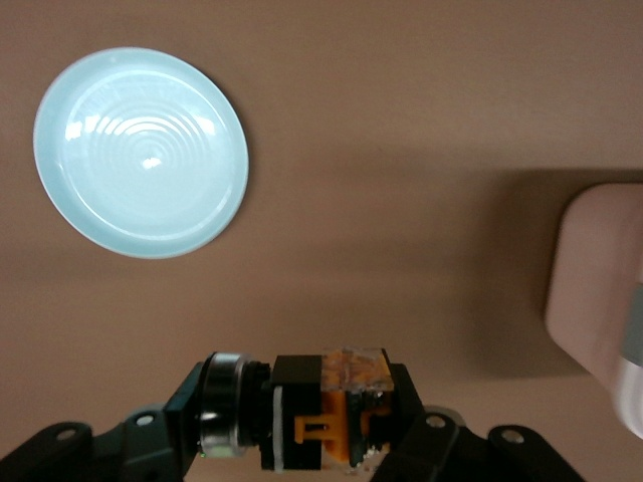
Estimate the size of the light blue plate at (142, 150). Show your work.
Real size ≈ 18.5 cm
Edge pixels: (70, 223), (211, 81)
Size in the image = √((211 − 70)² + (223 − 81)²) = 200 px
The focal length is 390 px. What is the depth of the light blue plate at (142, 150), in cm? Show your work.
Distance from the camera = focal length × real size ÷ size in the image = 390 × 18.5 ÷ 200 = 36.1 cm
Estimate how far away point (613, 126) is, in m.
0.414
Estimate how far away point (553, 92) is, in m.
0.398
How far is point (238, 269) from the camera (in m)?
0.406
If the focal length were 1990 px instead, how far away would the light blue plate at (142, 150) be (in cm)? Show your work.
Distance from the camera = focal length × real size ÷ size in the image = 1990 × 18.5 ÷ 200 = 184.1 cm
